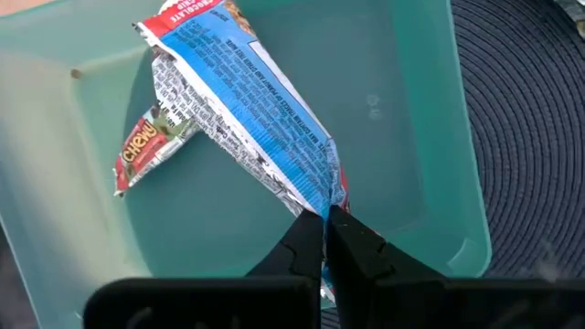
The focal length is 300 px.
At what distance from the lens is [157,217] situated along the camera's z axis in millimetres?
222

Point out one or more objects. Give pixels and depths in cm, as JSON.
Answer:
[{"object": "red Chewy bar", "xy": [147, 151], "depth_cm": 19.6}, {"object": "blue-wrapped bar", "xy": [248, 120], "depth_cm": 9.0}, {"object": "teal tray", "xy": [402, 110], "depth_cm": 19.3}]

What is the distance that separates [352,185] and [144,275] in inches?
6.83

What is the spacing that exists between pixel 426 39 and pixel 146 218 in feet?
0.760

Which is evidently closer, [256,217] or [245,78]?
[245,78]

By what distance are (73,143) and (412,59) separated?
24.9 centimetres

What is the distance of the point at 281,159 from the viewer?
9.2cm

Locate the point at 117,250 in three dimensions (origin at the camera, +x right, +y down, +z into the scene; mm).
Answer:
(-138, 66, 229)

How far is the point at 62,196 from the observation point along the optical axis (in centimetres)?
22.9

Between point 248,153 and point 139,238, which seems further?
point 139,238

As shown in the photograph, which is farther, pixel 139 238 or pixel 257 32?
pixel 139 238

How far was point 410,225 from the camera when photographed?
20.3 centimetres

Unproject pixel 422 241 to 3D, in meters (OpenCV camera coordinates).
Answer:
(0.087, 0.050, 0.199)

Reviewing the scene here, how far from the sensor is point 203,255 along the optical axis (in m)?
0.222

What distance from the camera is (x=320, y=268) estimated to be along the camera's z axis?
0.217 feet

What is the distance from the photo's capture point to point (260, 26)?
7.64 inches

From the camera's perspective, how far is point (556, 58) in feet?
0.591

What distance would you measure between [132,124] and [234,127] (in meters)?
0.159
